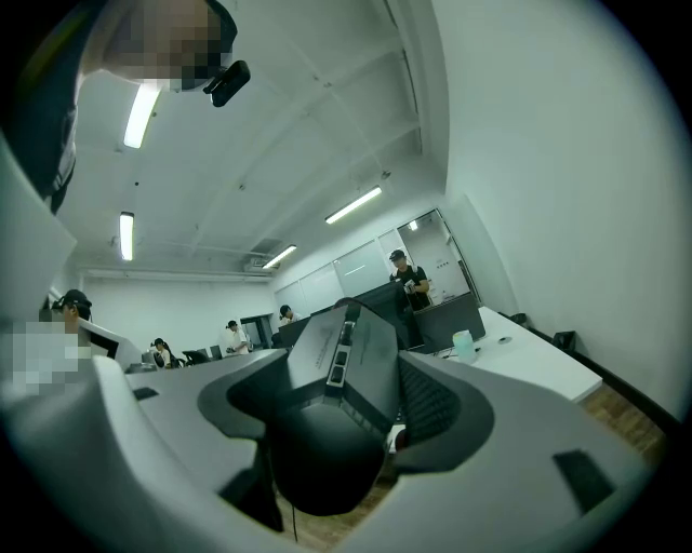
> Does the spot at 343,140 lie farther from the camera than the black mouse at 336,373?
yes
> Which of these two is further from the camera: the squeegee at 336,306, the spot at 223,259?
No squeegee in view, so I can't say.
